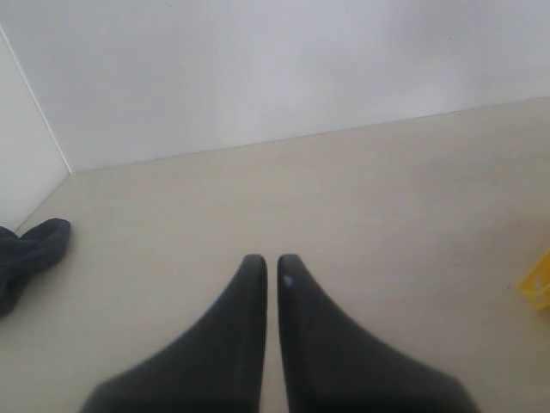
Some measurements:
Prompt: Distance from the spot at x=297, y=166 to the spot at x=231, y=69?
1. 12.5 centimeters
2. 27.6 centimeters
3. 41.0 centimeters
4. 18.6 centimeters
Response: 4

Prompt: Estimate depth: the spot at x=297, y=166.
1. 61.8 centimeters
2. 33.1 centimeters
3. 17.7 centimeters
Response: 1

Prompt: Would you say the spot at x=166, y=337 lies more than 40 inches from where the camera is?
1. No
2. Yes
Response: 1

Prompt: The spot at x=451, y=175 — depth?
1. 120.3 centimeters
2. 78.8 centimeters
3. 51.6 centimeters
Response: 3

